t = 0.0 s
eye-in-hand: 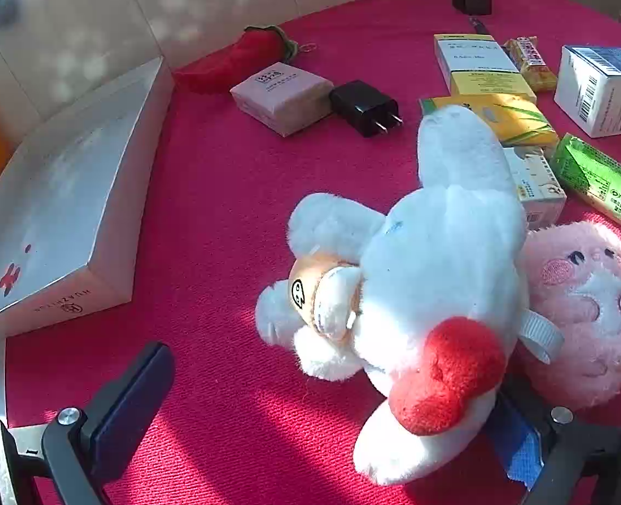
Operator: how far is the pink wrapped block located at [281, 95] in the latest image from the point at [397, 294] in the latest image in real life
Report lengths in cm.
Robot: 18.1 centimeters
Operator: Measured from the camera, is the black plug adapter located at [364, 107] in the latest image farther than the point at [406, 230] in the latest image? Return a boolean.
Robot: True
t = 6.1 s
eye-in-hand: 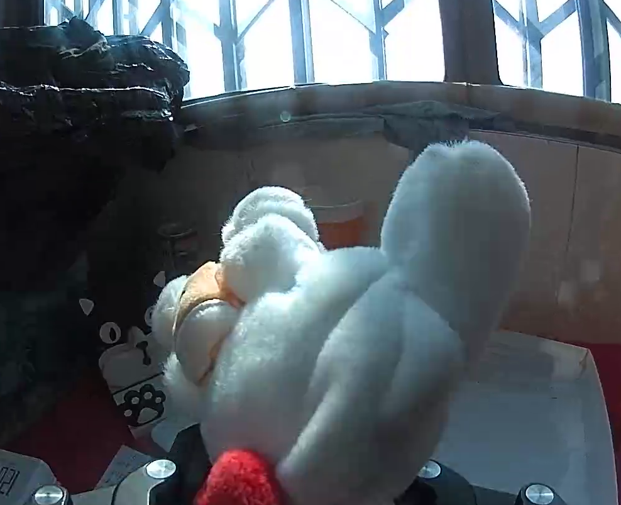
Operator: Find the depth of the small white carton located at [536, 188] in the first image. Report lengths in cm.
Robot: 12.7 centimeters
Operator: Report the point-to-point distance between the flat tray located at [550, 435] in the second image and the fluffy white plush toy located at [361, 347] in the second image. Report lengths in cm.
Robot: 34.9 centimeters
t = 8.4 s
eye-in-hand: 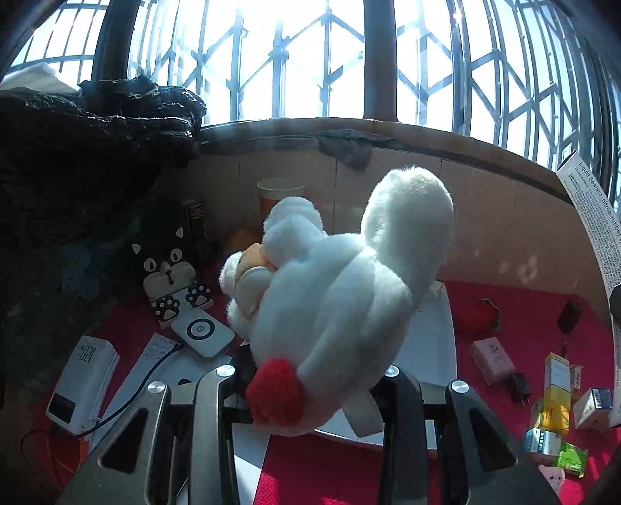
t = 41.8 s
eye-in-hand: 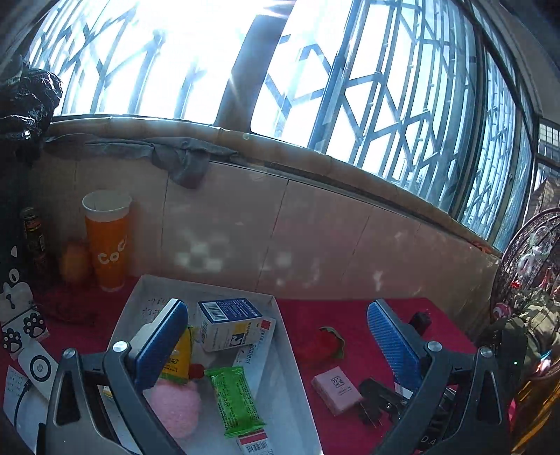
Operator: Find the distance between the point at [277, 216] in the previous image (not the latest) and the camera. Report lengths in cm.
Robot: 9.4 centimeters
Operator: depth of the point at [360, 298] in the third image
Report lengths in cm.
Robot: 5.5 centimeters
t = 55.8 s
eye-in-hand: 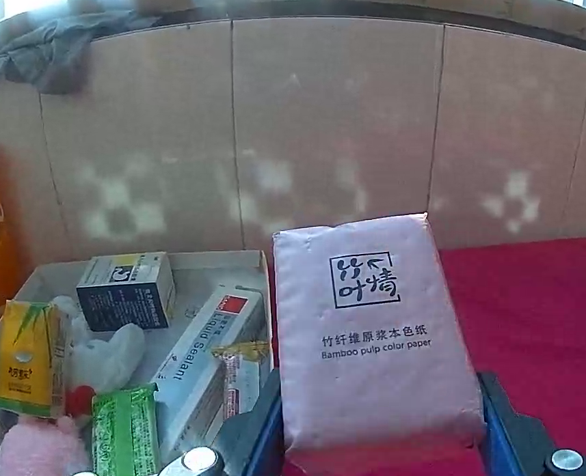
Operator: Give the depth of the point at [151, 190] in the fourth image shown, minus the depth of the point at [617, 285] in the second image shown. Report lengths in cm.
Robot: -8.0 centimeters
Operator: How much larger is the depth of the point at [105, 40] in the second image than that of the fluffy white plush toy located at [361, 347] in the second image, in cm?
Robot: 28.5 centimeters
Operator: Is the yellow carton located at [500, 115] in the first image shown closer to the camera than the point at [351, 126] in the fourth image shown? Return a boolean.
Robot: True
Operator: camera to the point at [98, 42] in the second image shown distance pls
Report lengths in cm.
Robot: 31.6 centimeters
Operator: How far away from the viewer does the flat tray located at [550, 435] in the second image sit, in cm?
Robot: 28.2 centimeters
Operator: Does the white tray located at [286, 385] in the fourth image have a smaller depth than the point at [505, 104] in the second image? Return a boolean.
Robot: True
